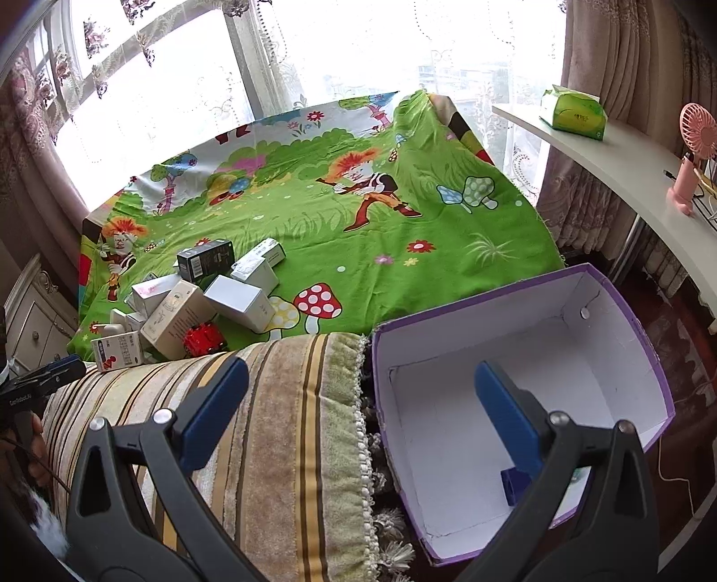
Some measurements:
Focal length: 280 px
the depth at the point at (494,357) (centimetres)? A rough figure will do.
Roughly 33cm from the viewpoint.
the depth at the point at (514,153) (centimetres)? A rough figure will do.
Roughly 80cm from the viewpoint.
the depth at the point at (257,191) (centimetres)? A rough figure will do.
Roughly 57cm from the viewpoint.
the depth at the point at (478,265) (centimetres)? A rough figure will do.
Roughly 31cm from the viewpoint.
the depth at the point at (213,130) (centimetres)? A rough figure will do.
Roughly 63cm from the viewpoint.
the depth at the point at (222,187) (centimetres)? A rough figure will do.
Roughly 60cm from the viewpoint.
